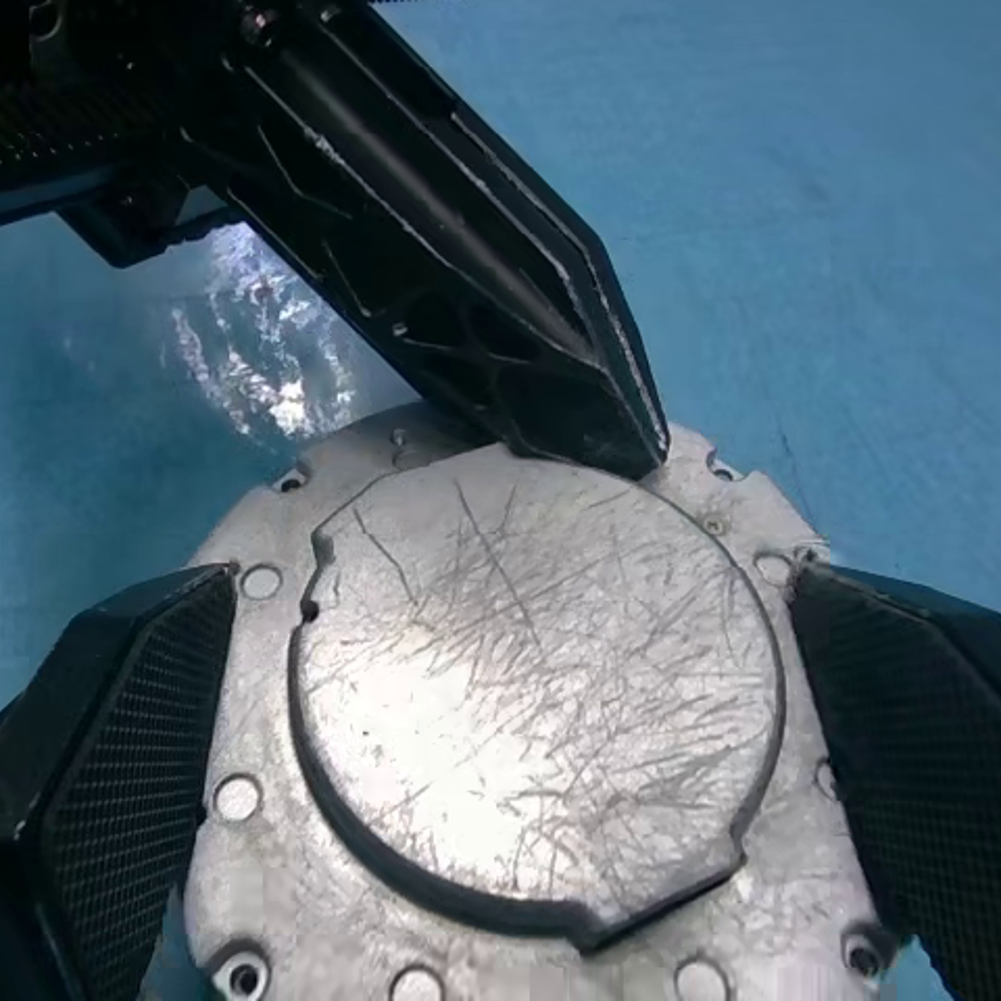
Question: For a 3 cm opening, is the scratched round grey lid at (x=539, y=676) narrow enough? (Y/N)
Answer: N

